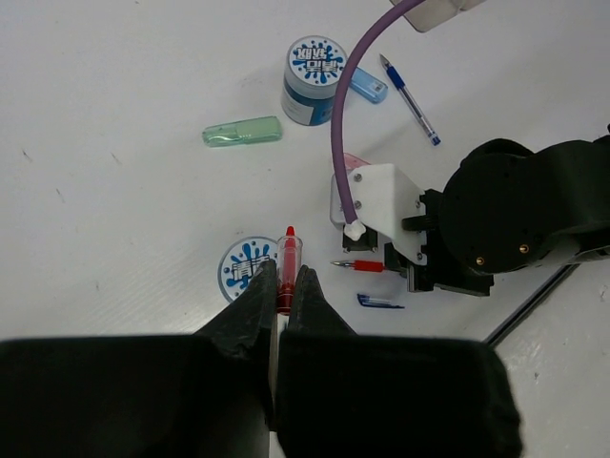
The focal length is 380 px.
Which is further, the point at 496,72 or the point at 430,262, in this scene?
the point at 496,72

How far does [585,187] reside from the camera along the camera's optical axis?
16.1cm

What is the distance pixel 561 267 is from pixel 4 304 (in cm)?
57.3

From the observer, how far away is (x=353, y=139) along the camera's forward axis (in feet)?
1.417

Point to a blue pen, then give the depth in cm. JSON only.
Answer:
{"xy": [410, 100], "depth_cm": 45.3}

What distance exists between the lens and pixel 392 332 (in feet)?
1.234

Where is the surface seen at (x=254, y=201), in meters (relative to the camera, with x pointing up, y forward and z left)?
(0.032, 0.395, 0.053)

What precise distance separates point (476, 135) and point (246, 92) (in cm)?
28.2

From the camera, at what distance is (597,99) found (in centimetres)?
49.8

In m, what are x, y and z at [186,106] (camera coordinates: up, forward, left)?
(0.140, 0.416, 0.132)

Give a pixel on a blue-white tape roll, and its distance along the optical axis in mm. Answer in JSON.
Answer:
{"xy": [243, 272], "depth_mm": 305}

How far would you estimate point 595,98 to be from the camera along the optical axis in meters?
0.498

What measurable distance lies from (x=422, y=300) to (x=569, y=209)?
0.244m

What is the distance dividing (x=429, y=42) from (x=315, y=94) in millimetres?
220

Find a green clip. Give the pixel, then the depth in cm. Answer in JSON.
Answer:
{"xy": [243, 132], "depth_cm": 40.4}

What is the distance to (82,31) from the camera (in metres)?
0.426

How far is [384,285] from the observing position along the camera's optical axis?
0.389 meters

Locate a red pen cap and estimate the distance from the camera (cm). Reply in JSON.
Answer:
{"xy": [288, 250], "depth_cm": 15.1}

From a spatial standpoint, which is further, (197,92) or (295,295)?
(197,92)

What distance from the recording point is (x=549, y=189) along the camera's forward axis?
0.166 metres

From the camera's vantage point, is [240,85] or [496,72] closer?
[240,85]

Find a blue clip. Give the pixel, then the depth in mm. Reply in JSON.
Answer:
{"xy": [367, 86], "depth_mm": 440}
